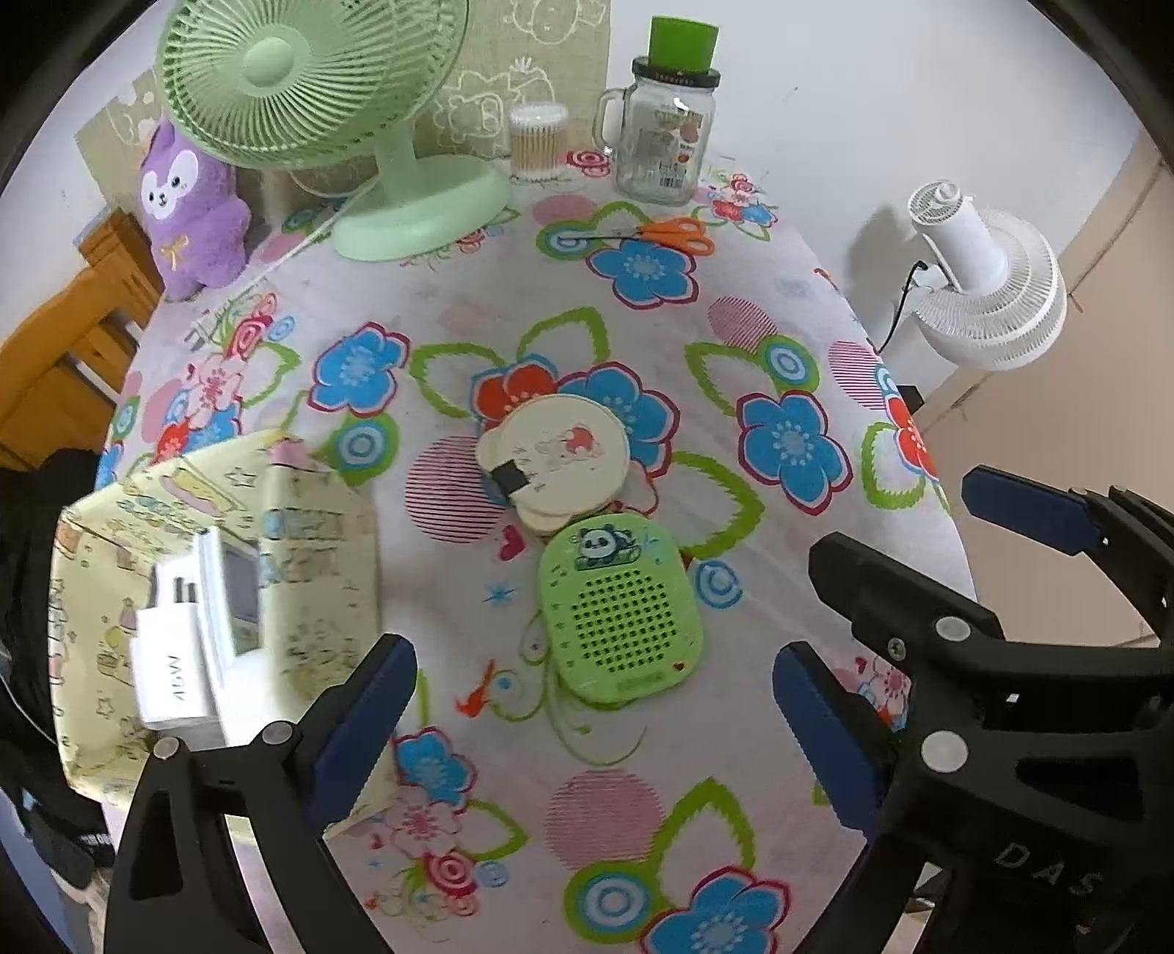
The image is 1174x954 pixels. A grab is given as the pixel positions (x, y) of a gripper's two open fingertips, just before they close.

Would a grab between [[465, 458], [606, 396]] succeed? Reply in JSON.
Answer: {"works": false, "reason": "slips"}

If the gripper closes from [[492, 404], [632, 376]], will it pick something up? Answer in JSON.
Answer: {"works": false, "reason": "slips"}

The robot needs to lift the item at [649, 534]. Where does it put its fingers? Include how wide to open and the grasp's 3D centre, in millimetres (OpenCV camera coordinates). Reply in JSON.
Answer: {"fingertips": [[519, 570], [679, 522]], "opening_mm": 86, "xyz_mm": [5, 17, 228]}

